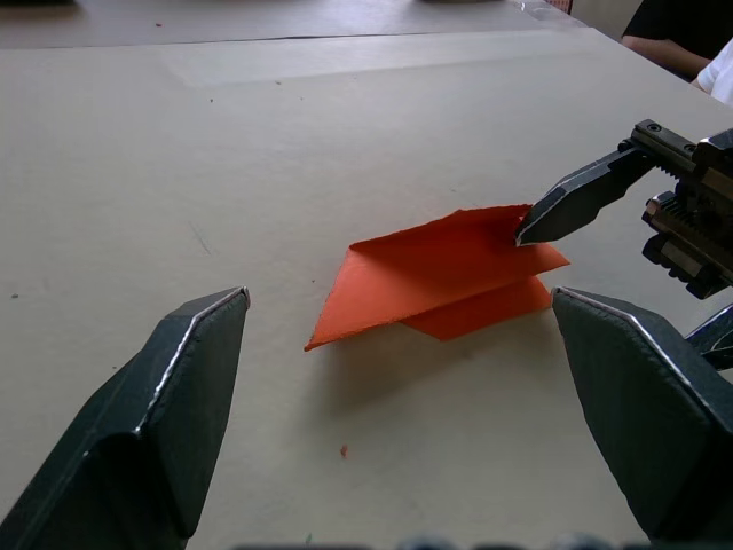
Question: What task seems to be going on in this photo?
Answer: Robot grippers seem to be handling or folding a piece of orange paper on a table.

Question: How far is the folded orange paper located at x=442, y=282 located from point x=163, y=226 (m)?
Answer: Somewhere around 0.130 meters.

Question: How far back from the lens is the folded orange paper located at x=442, y=282 (m)?
Answer: 0.192 meters from the camera.

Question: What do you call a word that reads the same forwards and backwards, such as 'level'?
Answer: It is called a palindrome.

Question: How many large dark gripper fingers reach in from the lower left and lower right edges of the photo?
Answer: There are two of them, one on each side.

Question: Say the depth of point x=588, y=214. Measure in m.
Answer: 0.212 meters.

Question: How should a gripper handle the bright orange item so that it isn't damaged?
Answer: It should pinch it lightly by an edge or fold, so that it doesn't crush or tear.

